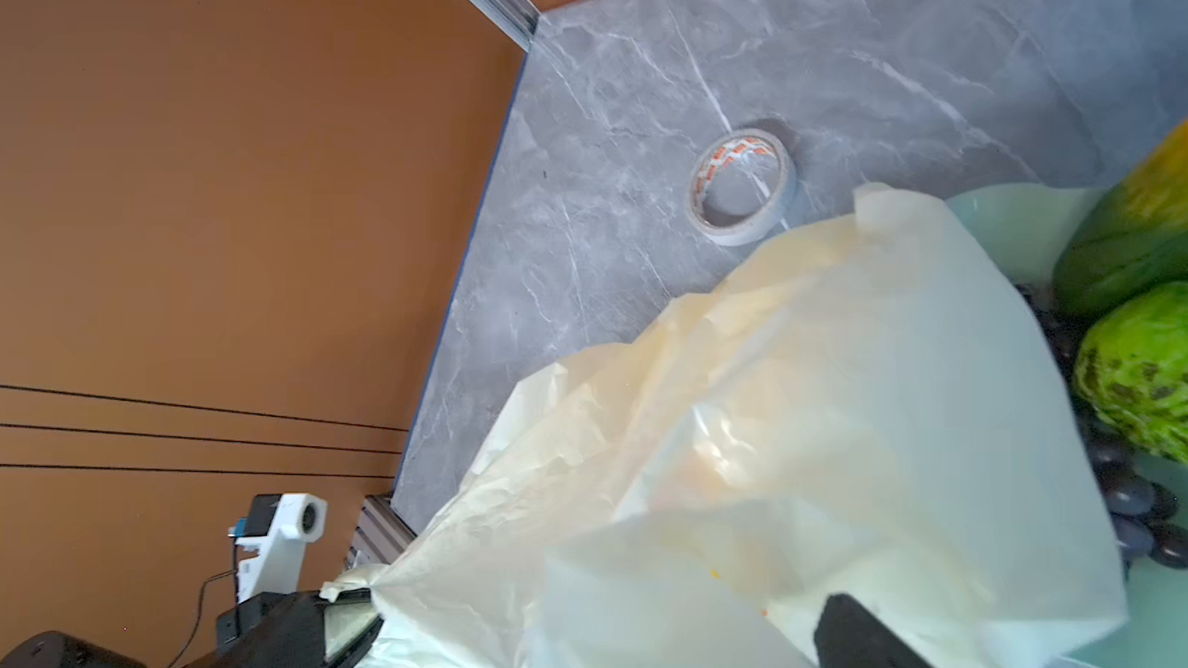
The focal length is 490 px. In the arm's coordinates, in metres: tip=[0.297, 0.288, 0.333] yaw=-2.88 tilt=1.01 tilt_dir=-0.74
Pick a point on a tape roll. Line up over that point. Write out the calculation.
Tape roll: pixel (749, 140)
Going straight down, the gripper lands at: (885, 546)
Offset right in the picture ≈ -0.044 m
Offset up in the picture ≈ 0.313 m
Picture right, in the arm's axes = (cos(yaw), sin(yaw)) = (cos(-2.88), sin(-2.88)) = (-0.966, -0.259)
Picture up, in the arm's axes = (-sin(yaw), cos(yaw)) = (0.259, -0.966)
Move = offset right × picture right + offset up × picture up = -0.044 × (-0.966, -0.259) + 0.313 × (0.259, -0.966) = (0.124, -0.291) m
Goal = tip + move = (0.297, 0.288) + (0.124, -0.291) = (0.421, -0.003) m
Distance to move = √(0.124² + (-0.291)²) = 0.316 m
Lined up before moving (within 0.02 m)? 0.316 ≥ 0.02, so no
